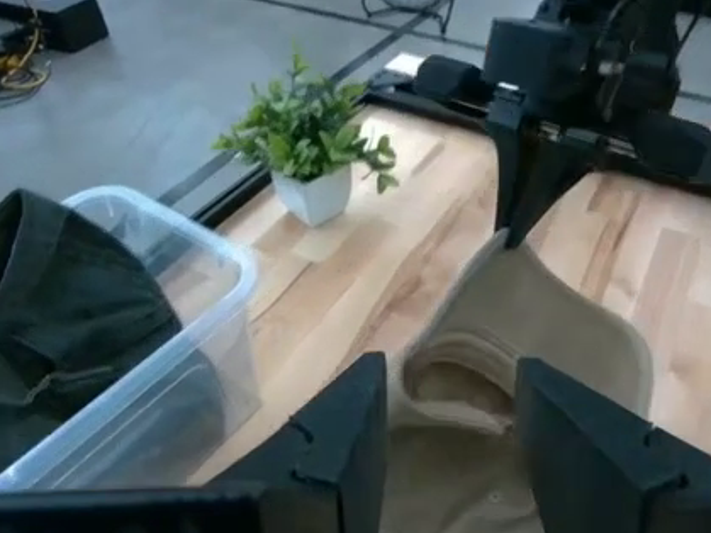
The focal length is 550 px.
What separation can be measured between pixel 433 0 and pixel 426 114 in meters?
2.935

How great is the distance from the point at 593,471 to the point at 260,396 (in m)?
0.436

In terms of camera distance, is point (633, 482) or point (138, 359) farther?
point (138, 359)

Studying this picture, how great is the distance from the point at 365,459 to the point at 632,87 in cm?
31.2

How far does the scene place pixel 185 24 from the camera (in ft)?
11.214

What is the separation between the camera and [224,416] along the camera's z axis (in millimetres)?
431

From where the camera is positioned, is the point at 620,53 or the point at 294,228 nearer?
the point at 620,53

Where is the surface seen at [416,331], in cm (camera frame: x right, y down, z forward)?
(6.0, 6.3, 52.5)

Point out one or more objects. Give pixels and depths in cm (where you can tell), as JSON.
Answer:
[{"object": "plant", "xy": [306, 140], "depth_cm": 56.5}, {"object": "green hat", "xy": [55, 296], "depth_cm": 41.7}, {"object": "tan hat", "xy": [530, 328]}]

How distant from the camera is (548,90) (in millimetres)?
288

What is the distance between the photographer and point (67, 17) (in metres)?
3.149

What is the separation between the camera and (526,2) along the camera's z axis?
341.8 cm

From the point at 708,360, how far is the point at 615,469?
1.701 ft

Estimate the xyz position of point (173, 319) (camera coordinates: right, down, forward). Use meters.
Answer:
(-0.152, 0.046, 0.481)

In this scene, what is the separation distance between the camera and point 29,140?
2.547 m

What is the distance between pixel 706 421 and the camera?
0.437 metres

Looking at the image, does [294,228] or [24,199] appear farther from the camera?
[294,228]

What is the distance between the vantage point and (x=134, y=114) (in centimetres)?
267.8
